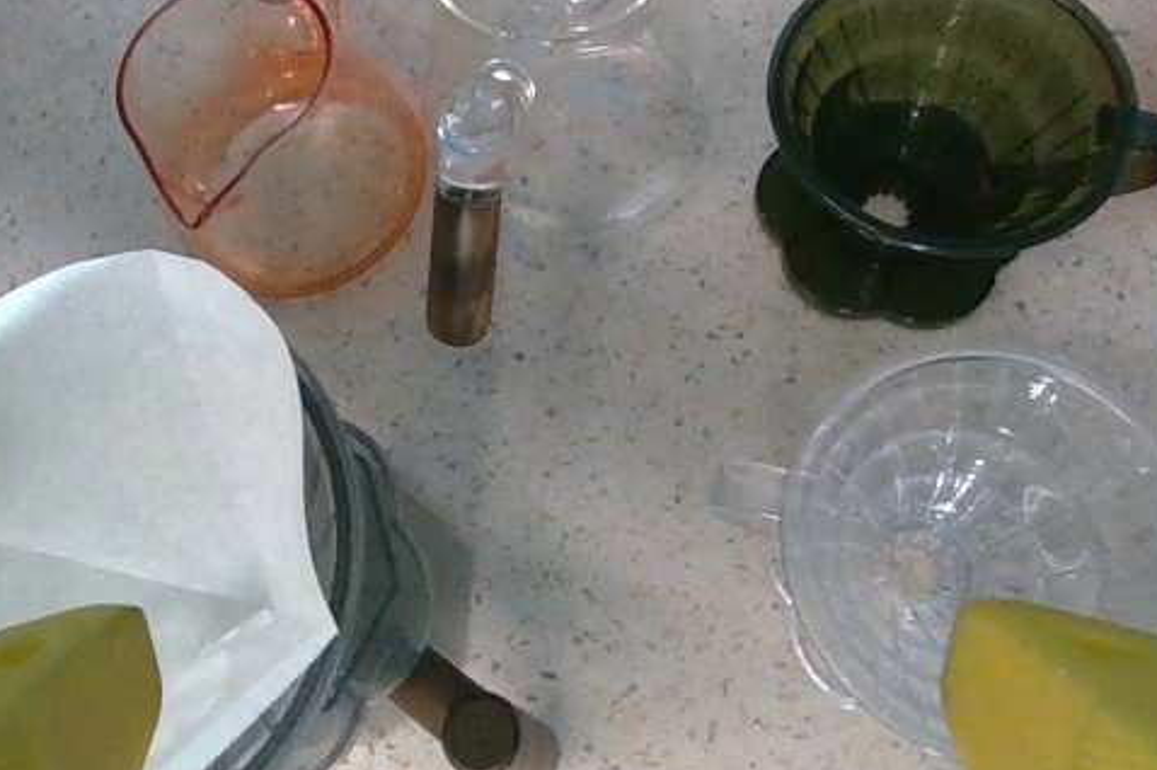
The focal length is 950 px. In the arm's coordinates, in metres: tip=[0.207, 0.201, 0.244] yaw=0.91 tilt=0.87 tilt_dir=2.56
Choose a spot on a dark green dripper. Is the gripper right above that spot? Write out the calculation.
Dark green dripper: at (942, 110)
Where the gripper would land: (615, 690)
Error right in the picture ≈ 0.123 m
Error up in the picture ≈ 0.186 m
Picture right, in the arm's axes = (cos(yaw), sin(yaw)) = (cos(0.91), sin(0.91)) = (0.614, 0.790)
Picture up, in the arm's axes = (-sin(yaw), cos(yaw)) = (-0.790, 0.614)
Move = error right * picture right + error up * picture up = 0.123 * (0.614, 0.790) + 0.186 * (-0.790, 0.614) = (-0.071, 0.211) m
Goal = tip + move = (0.207, 0.201) + (-0.071, 0.211) = (0.136, 0.412) m
Length of the move = sqrt((-0.071)^2 + 0.211^2) = 0.223 m
Lined up (within 0.02 m)? 0.223 >= 0.02, so no
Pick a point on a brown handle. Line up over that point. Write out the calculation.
Brown handle: at (463, 267)
Where the gripper would land: (615, 690)
Error right in the picture ≈ -0.040 m
Error up in the picture ≈ 0.122 m
Picture right, in the arm's axes = (cos(yaw), sin(yaw)) = (cos(0.91), sin(0.91)) = (0.614, 0.790)
Picture up, in the arm's axes = (-sin(yaw), cos(yaw)) = (-0.790, 0.614)
Move = error right * picture right + error up * picture up = -0.040 * (0.614, 0.790) + 0.122 * (-0.790, 0.614) = (-0.121, 0.043) m
Goal = tip + move = (0.207, 0.201) + (-0.121, 0.043) = (0.086, 0.244) m
Length of the move = sqrt((-0.121)^2 + 0.043^2) = 0.128 m
Lined up before the move (within 0.02 m)? 0.128 >= 0.02, so no
